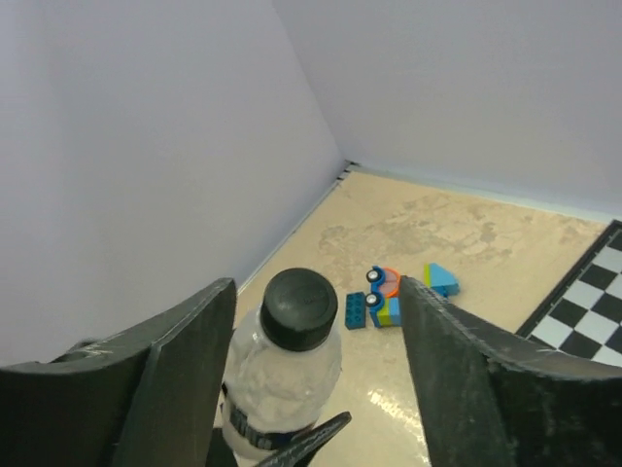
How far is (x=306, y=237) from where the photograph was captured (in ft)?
2.88

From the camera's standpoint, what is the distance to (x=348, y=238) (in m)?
0.82

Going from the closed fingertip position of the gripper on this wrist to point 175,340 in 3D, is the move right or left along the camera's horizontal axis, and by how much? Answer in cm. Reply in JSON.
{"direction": "left", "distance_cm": 3.3}

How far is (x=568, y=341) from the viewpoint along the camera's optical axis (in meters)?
0.48

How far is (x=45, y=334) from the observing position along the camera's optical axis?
2.171ft

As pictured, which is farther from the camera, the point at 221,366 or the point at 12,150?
the point at 12,150

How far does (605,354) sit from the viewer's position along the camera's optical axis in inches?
18.01

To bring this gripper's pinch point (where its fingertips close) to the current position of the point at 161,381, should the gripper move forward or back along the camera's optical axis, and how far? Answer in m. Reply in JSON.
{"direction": "back", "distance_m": 0.065}

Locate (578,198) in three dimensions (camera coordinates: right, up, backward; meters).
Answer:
(0.431, 0.067, -0.627)

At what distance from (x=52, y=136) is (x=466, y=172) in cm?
73.7

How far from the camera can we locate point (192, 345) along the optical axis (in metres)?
0.10

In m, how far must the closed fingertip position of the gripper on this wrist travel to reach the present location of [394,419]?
0.46

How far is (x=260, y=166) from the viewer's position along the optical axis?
0.87m

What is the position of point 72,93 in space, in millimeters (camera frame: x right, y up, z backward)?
(-389, 230, -597)

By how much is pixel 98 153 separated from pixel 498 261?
694mm

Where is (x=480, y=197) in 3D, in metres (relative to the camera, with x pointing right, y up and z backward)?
(0.312, 0.080, -0.735)

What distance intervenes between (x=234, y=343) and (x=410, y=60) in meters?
0.64

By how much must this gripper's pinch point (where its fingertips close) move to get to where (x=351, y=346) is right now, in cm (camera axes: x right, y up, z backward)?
(5.6, -16.1, -48.9)

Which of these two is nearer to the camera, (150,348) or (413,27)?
(150,348)

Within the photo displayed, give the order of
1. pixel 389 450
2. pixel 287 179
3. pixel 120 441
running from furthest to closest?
1. pixel 287 179
2. pixel 389 450
3. pixel 120 441

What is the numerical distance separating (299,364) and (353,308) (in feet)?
1.69

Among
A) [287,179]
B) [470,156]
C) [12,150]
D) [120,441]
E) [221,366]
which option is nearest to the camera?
[120,441]

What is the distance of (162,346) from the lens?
85 millimetres

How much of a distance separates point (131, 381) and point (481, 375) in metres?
0.07

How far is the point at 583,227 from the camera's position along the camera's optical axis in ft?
1.98

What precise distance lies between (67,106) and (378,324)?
60.7cm
